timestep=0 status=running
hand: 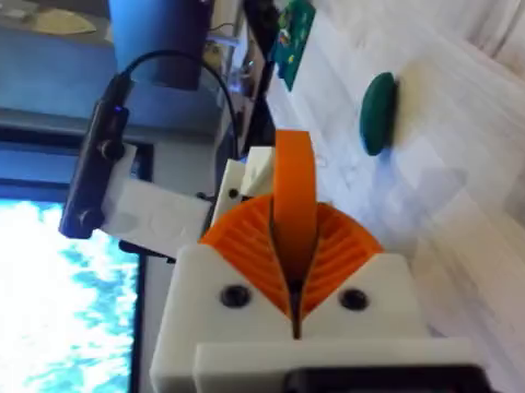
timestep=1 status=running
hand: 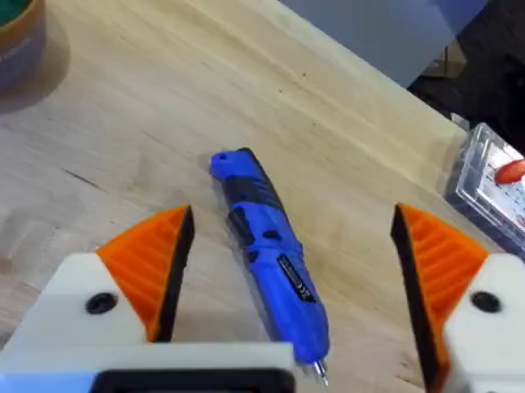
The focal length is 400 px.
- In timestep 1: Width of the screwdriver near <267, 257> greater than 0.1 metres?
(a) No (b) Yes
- a
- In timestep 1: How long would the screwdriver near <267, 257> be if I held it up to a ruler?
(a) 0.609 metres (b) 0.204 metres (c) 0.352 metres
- b
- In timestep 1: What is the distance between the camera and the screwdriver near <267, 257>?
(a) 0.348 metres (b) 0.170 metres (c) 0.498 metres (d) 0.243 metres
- a
